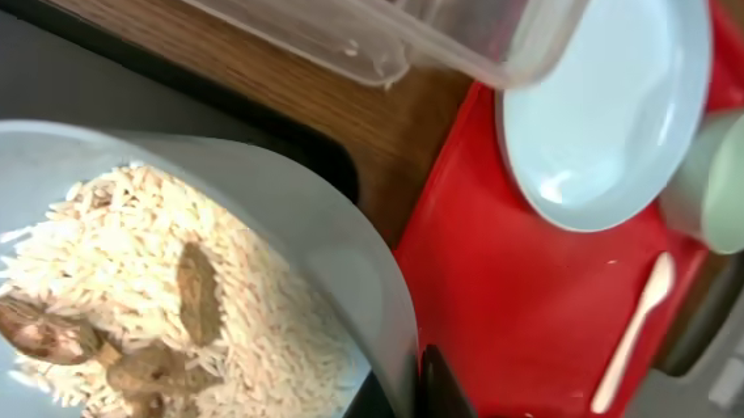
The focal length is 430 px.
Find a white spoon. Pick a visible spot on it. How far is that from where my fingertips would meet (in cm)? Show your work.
Where the fingertips would meet: at (411, 365), depth ≈ 9.5 cm
White spoon: at (660, 279), depth ≈ 37.3 cm
Forward = object depth - fingertip depth = 37.3 - 9.5 = 27.8 cm
Right of the fingertips ≈ 21.8 cm
Down from the fingertips ≈ 2.3 cm
Straight-line distance = √(forward² + right² + down²) = √(27.8² + 21.8² + 2.3²) = 35.4 cm
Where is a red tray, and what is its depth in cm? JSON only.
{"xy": [527, 287], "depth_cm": 30.8}
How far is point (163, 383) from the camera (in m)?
0.103
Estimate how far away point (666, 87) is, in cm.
30.8
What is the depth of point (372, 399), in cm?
6.7
